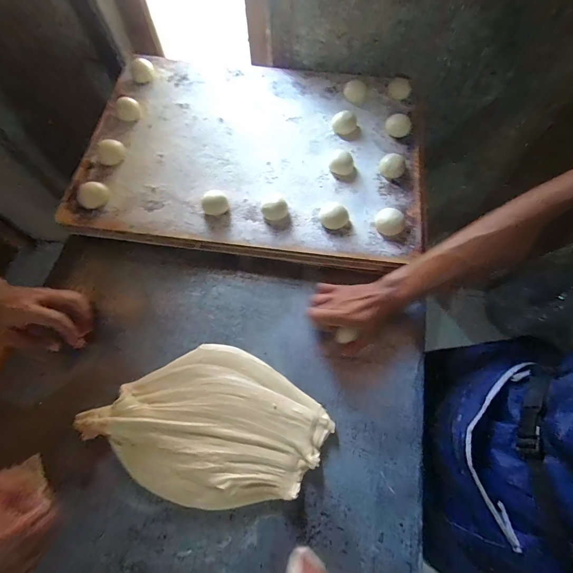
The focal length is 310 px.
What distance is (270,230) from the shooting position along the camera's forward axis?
510mm

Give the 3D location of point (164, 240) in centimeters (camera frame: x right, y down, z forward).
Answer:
(-20.2, -7.6, 51.9)

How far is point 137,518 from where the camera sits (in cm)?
39.6

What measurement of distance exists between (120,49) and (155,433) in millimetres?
815

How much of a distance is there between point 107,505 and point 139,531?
0.053m

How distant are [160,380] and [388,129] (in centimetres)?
57.0

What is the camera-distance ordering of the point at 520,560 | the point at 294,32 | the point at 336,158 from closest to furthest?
the point at 520,560 → the point at 336,158 → the point at 294,32

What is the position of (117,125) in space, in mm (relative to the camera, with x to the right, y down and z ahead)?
(-326, -311, 604)

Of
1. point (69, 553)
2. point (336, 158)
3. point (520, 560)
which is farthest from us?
point (336, 158)

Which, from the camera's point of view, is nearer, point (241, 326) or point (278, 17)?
point (241, 326)

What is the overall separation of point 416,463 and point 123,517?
384 millimetres

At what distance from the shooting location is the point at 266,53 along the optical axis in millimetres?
669

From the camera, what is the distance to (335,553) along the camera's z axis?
380 mm

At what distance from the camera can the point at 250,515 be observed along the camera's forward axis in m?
0.396

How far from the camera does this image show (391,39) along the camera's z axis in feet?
2.031

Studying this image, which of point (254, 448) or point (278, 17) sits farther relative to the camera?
point (278, 17)

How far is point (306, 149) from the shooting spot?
57.7 cm

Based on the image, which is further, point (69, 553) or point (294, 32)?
point (294, 32)

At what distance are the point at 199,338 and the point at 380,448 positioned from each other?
30.3cm

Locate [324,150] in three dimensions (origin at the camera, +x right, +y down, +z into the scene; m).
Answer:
(0.070, -0.249, 0.572)

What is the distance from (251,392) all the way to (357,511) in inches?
7.88

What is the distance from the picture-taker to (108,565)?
379 mm

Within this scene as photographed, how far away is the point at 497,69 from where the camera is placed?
2.036 feet
